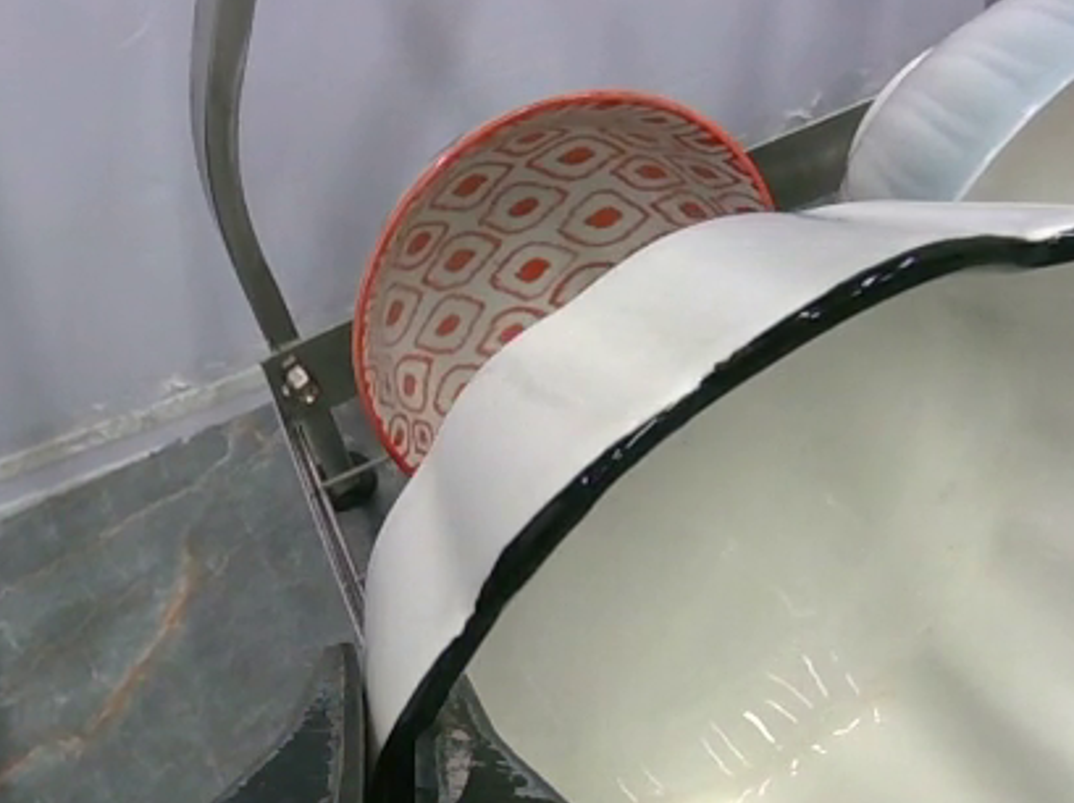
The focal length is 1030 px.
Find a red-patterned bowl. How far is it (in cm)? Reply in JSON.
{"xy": [568, 185], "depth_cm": 28.8}
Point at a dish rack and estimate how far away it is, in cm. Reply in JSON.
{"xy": [305, 368], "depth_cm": 31.5}
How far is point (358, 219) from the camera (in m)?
0.368
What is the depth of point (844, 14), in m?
0.379
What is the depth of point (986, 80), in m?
0.219
